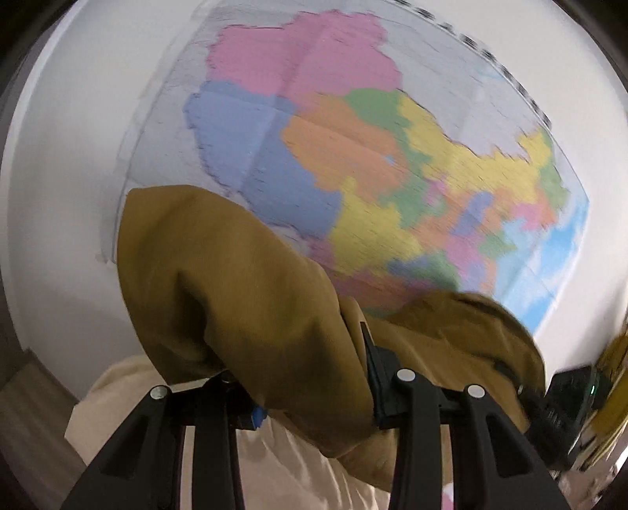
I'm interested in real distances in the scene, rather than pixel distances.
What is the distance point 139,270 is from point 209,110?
0.288 metres

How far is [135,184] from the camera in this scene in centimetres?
27.5

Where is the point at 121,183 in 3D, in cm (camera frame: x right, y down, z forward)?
(-29.2, -13.7, 27.1)

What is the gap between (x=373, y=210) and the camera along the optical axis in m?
0.296

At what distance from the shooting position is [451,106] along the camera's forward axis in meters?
0.245

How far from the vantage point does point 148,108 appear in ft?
0.777

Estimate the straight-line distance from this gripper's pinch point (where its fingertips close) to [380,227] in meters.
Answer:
0.216

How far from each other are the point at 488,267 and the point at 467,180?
5.84 inches

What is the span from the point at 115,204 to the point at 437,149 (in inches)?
19.10

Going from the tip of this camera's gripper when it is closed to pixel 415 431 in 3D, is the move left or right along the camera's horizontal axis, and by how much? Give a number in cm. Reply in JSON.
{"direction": "right", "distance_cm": 2.8}

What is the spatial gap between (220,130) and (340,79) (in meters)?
0.170

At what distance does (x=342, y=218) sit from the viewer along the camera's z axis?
30.0 cm

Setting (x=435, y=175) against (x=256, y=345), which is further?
(x=435, y=175)

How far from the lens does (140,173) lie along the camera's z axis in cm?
27.0

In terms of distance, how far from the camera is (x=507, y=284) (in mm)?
334

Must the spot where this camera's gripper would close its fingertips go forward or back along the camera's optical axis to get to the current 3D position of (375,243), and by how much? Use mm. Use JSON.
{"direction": "forward", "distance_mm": 180}

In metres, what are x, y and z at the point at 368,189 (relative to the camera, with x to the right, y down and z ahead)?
(0.074, -0.104, 0.288)

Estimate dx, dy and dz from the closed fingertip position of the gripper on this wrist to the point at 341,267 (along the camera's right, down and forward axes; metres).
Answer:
(0.041, -0.040, 0.190)

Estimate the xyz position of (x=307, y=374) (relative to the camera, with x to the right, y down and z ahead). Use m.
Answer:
(-0.001, 0.035, 0.078)

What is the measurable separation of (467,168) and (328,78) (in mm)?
230

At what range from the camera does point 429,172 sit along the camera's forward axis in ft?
0.915

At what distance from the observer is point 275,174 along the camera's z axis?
0.923ft

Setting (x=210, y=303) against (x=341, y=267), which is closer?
(x=210, y=303)

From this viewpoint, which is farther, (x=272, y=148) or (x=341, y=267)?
(x=341, y=267)

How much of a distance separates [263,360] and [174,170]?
0.311 metres
